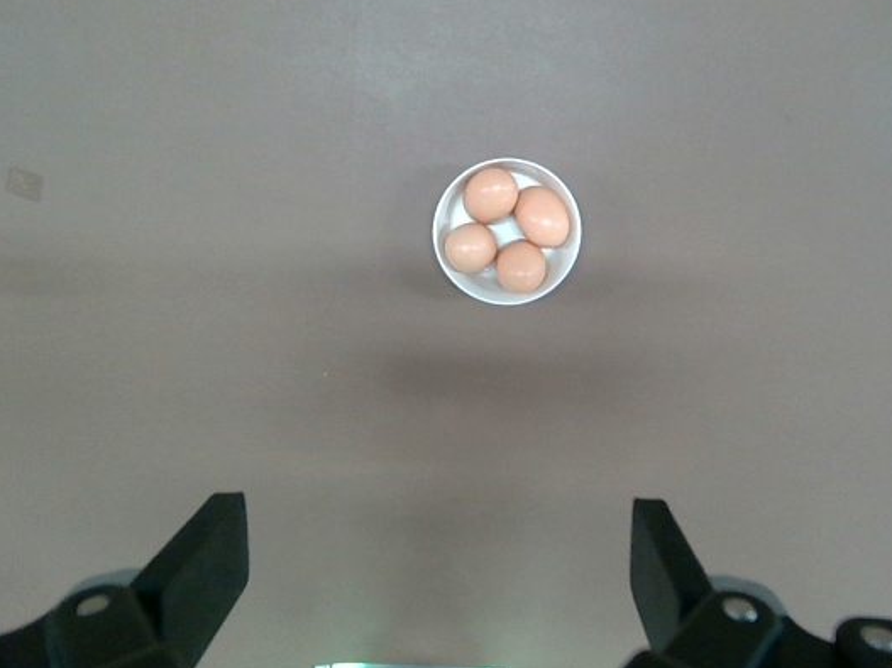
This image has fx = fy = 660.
At the same distance, could all of the orange-brown egg seen at [520, 262] be captured in a frame sized to just contain the bowl seen at [481, 286]?
Answer: yes
If you could just squeeze the bowl seen at [481, 286] through an opening, would the orange-brown egg seen at [520, 262] make it through that same opening?
Answer: yes
